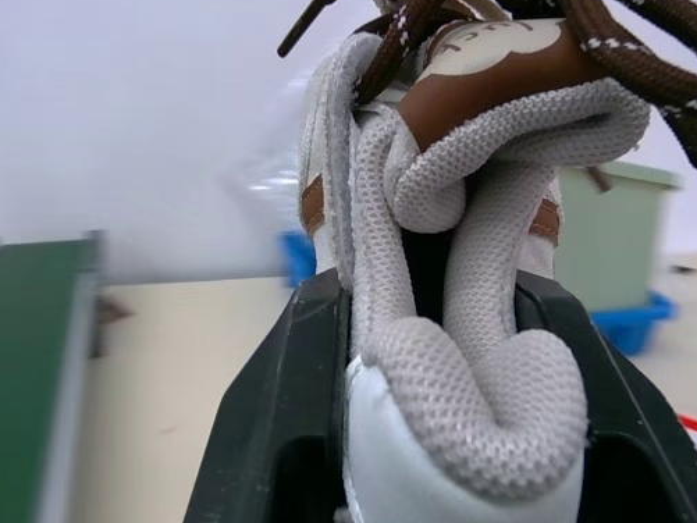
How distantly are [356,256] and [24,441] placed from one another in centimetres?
29.4

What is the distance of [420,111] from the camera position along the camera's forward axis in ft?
0.21

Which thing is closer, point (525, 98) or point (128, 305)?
point (525, 98)

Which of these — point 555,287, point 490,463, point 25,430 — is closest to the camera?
point 490,463

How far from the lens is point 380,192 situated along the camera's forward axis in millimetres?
71

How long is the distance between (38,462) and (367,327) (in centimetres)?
28.1

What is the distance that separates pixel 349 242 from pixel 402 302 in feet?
0.04

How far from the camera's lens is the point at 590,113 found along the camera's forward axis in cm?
6.4

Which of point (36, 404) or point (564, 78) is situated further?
point (36, 404)

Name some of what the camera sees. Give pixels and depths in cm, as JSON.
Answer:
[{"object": "shoe", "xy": [459, 383], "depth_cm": 5.8}]

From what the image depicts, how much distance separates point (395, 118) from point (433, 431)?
39 mm

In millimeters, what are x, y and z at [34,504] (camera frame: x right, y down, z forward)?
(-145, 112, 255)

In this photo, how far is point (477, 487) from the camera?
0.06 m

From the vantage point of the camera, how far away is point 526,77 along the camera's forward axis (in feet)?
0.20

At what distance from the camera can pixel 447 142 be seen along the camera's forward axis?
64 millimetres

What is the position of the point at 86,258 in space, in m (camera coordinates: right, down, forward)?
(-0.236, -0.003, 0.501)

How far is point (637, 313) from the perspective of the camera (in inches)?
18.39

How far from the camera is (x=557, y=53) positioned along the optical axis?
0.202 ft
